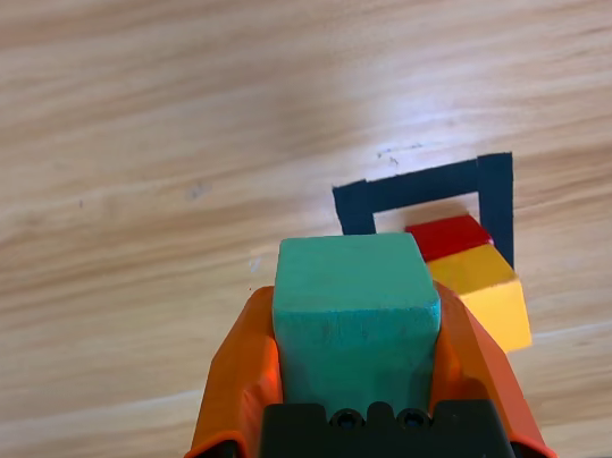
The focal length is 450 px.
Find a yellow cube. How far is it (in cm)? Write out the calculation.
Location: (478, 274)
Endpoints: (456, 254), (529, 330)
Span in the image = √((529 − 456)² + (330 − 254)²) = 105 px
True span ≈ 5.0 cm
Distance from the camera = focal length × true span / span in the image = 450 × 5.0 / 105 = 21.4 cm
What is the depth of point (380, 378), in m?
0.12
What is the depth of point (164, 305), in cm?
29.5
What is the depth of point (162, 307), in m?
0.30
